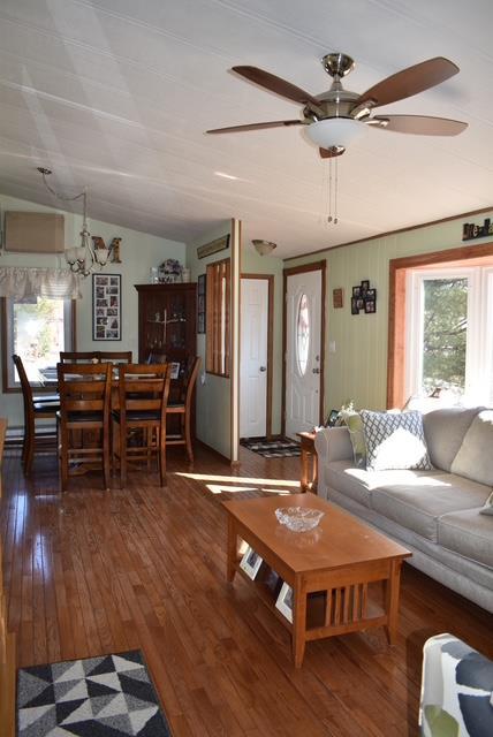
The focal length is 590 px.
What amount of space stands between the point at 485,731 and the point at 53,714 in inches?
63.0

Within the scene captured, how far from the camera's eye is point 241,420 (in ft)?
23.4

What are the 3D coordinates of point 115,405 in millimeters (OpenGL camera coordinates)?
(-1162, -333, -5258)

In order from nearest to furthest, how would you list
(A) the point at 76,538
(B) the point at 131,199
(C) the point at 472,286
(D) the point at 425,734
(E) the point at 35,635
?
(D) the point at 425,734 < (E) the point at 35,635 < (A) the point at 76,538 < (C) the point at 472,286 < (B) the point at 131,199

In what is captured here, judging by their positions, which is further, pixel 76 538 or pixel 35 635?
pixel 76 538

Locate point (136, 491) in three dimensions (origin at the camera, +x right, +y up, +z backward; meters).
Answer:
(-0.91, -1.02, -4.90)

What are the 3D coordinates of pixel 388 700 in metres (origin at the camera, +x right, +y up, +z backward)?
(0.52, -1.22, -2.18)

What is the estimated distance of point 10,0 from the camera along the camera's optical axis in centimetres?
263

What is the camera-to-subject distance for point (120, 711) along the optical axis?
6.93 ft

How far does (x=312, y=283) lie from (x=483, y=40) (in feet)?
14.3

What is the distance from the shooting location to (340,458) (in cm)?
419

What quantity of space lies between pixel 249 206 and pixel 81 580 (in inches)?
131

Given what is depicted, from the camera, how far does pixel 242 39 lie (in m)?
2.49

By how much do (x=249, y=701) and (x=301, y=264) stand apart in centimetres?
524

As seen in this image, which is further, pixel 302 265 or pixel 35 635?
pixel 302 265

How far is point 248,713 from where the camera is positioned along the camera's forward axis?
2.10m

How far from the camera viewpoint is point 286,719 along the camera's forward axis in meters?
2.08

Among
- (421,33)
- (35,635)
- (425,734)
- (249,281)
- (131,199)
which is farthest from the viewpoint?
(249,281)

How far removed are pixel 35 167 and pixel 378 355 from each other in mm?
3577

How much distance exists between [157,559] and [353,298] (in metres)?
3.25

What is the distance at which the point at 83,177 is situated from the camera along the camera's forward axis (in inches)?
214

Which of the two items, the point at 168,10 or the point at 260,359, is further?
the point at 260,359

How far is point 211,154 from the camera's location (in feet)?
13.1
